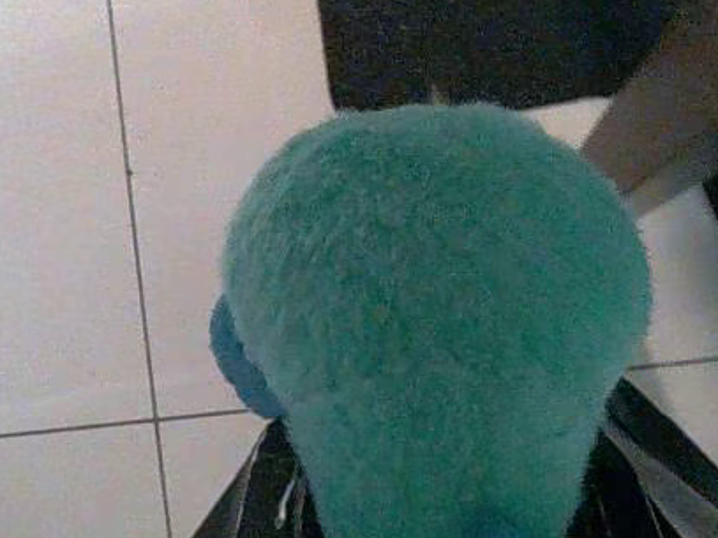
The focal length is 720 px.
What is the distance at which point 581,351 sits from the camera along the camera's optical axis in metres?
0.068

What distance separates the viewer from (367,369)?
6.4cm

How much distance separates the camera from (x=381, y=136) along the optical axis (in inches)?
2.97

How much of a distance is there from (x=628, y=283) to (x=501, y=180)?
1.7 cm

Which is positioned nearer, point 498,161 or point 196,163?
point 498,161

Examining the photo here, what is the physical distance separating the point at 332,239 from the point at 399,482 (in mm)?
23

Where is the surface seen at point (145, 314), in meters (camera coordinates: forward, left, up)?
(0.641, 0.192, -0.041)

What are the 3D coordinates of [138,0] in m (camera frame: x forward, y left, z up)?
(0.661, 0.201, 0.244)

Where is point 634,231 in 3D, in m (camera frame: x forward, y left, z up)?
(0.079, -0.029, 0.004)

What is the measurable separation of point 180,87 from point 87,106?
0.304 feet

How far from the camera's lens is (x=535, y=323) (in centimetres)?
6.6

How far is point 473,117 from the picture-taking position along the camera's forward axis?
0.263ft

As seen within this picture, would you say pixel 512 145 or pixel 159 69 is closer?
pixel 512 145

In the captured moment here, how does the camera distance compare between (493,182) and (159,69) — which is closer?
(493,182)

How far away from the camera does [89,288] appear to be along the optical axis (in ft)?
2.133

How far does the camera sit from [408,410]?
0.063 metres

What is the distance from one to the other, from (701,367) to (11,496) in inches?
24.07

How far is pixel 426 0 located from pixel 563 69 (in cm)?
12.6

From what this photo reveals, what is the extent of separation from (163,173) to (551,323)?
616 mm

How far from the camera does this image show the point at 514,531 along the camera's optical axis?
65 millimetres

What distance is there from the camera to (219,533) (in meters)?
0.074
